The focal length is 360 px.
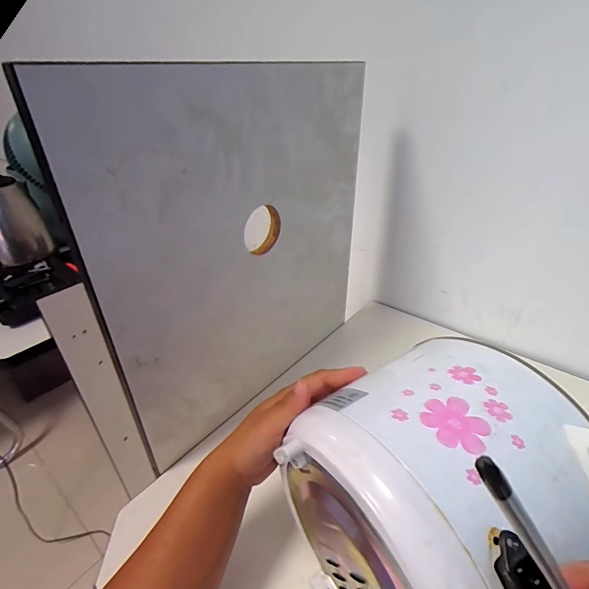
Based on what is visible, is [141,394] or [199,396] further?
[199,396]

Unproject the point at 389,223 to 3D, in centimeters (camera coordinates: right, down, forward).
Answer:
(17.3, -13.0, 65.5)

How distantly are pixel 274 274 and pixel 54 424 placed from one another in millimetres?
1415

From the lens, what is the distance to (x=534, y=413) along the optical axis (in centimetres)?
24.6

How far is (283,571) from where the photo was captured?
35.3 centimetres

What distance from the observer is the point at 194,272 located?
367mm

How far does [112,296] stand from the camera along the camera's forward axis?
32.1cm

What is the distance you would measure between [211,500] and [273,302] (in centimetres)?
25.3

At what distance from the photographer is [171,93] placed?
27.7 cm

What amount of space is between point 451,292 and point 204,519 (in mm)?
519

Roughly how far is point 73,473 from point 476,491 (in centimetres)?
153.4

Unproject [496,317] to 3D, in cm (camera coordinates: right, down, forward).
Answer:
(34.2, 3.8, 61.1)

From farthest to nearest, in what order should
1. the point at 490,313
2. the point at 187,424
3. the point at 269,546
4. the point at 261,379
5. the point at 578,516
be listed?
the point at 490,313 > the point at 261,379 > the point at 187,424 > the point at 269,546 > the point at 578,516

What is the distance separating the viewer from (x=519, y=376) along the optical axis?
0.267 m

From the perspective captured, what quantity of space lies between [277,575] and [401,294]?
48.2 cm

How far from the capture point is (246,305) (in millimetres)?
454

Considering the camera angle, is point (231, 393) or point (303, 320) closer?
point (231, 393)

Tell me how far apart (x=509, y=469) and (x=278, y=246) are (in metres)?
0.330

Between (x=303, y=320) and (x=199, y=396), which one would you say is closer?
(x=199, y=396)

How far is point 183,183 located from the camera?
12.64 inches

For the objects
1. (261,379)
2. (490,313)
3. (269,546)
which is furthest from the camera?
(490,313)

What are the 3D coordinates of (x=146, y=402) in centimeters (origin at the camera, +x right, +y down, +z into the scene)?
(-16.1, 11.7, 39.1)

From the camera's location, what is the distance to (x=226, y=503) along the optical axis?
308 mm
